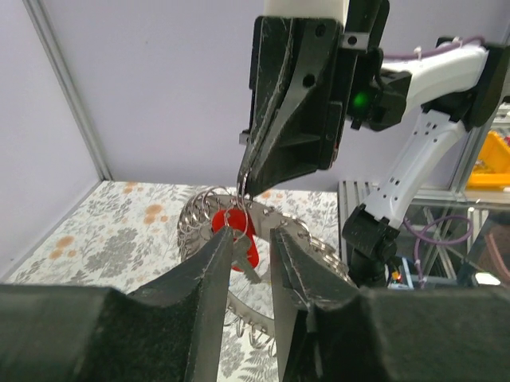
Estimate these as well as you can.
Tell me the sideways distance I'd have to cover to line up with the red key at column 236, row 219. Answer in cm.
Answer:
left: 0.7
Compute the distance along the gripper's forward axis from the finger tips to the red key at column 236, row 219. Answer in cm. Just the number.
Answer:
1.7
